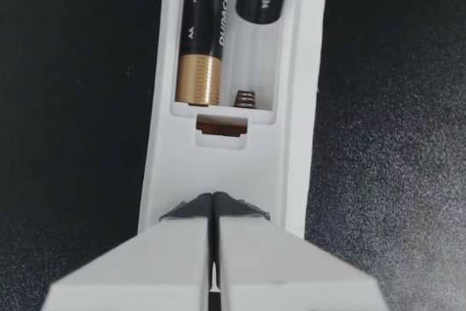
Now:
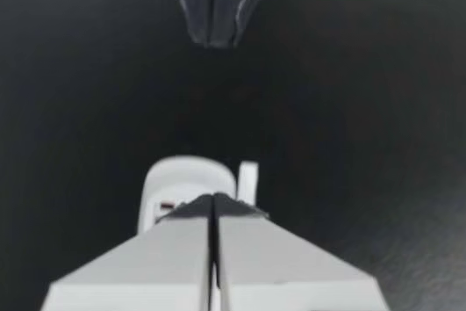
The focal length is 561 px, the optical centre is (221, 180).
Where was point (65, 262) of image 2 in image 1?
[57, 22]
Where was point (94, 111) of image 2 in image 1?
out of view
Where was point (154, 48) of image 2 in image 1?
out of view
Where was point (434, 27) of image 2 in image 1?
out of view
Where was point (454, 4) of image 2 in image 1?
out of view
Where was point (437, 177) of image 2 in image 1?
out of view
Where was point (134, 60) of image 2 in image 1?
out of view
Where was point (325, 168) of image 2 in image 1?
out of view
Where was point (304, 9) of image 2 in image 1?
out of view
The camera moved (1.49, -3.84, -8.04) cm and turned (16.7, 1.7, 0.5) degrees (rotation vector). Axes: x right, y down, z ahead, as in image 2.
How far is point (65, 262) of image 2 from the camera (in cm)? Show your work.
Same point in image 1: (57, 22)
Lens distortion: small
Corrected for the turn = (57, 22) rotated by (-16.7, -1.7, -0.5) degrees = (45, 190)
Disparity in y = 190 - 262 = -72 px
Pixels from centre = 190 - 180 = 10 px
Depth = (focal length * move down - pixels from centre * move ahead) / disparity = (561 * (-3.84) - 10 * (-8.04)) / (-72) = (-2154.24 - (-80.4)) / (-72) = -2073.84 / (-72) = 28.8 cm
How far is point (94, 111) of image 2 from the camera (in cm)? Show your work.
Same point in image 1: out of view, so can't triangulate
Estimated depth ~ 30.9 cm
